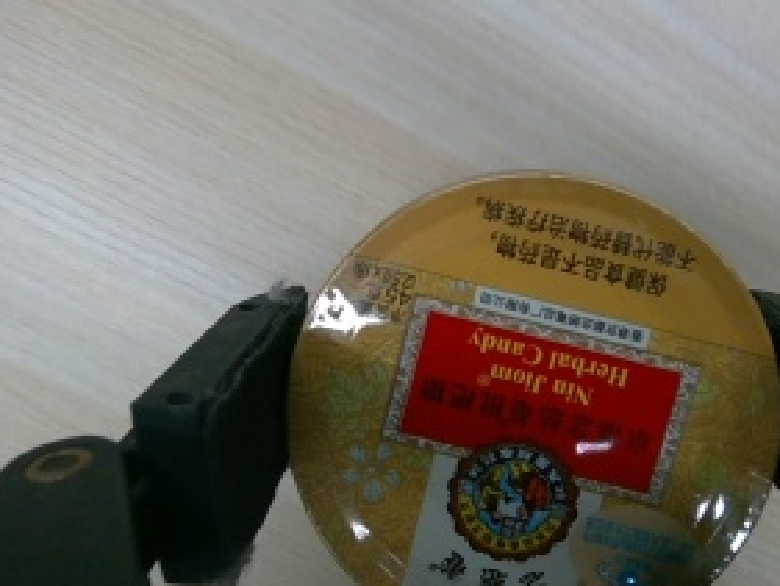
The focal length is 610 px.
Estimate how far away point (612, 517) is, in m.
0.075
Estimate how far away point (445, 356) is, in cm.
7.3
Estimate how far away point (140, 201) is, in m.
0.124
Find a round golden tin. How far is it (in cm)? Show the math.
Pixel: (534, 412)
Edges: (290, 397), (778, 397)
Apparent span = 778 - 290 = 488 px
Actual span ≈ 6.1 cm
Depth = focal length · actual span / apparent span = 610 · 6.1 / 488 = 7.6 cm
